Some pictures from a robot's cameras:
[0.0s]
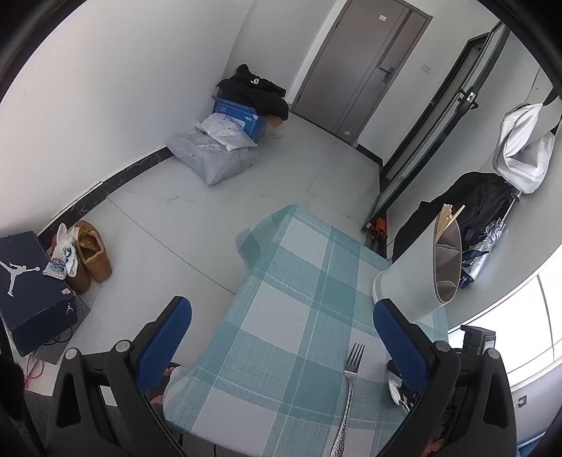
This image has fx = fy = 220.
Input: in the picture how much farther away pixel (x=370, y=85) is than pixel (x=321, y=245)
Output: 1321 millimeters
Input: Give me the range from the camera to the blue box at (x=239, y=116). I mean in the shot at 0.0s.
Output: 1053 millimeters
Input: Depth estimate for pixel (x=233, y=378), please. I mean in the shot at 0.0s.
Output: 181 millimeters
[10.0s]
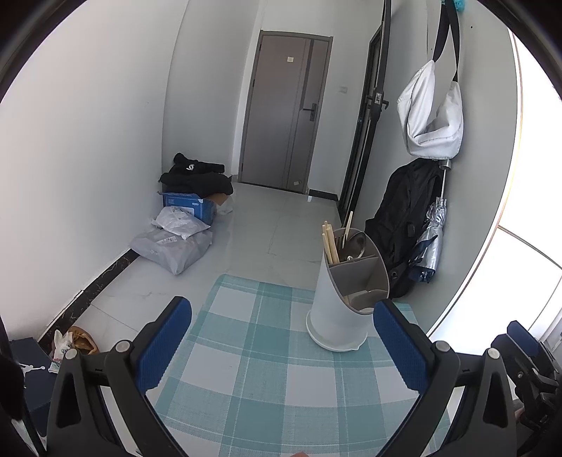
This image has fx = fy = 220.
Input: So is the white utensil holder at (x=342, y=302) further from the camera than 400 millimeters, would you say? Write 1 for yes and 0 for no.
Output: 0
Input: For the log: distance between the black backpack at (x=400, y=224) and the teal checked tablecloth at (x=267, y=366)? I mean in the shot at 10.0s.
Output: 448 millimeters
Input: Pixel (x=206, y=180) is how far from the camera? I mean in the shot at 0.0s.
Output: 899 millimeters
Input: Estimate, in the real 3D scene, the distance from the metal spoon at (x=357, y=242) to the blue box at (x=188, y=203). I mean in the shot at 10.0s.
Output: 1142 millimeters
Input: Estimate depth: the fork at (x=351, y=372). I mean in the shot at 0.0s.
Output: 228 millimeters
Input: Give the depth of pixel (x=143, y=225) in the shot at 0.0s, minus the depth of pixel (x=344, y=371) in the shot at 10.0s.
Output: 407 millimeters
